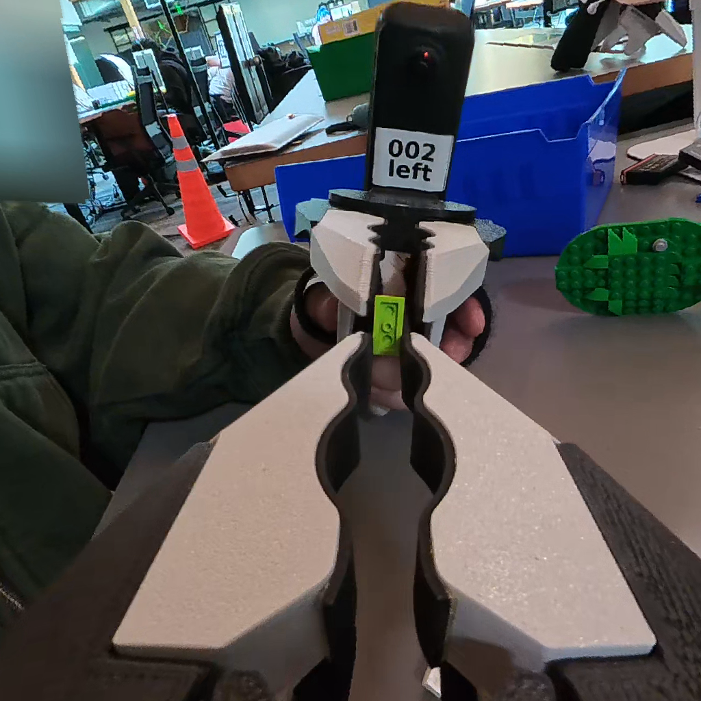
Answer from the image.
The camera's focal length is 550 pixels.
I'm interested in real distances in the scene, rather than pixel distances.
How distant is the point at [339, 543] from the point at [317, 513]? 0.3 inches
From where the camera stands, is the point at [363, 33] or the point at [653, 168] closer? the point at [653, 168]
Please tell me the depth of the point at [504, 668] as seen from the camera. 2.5 inches
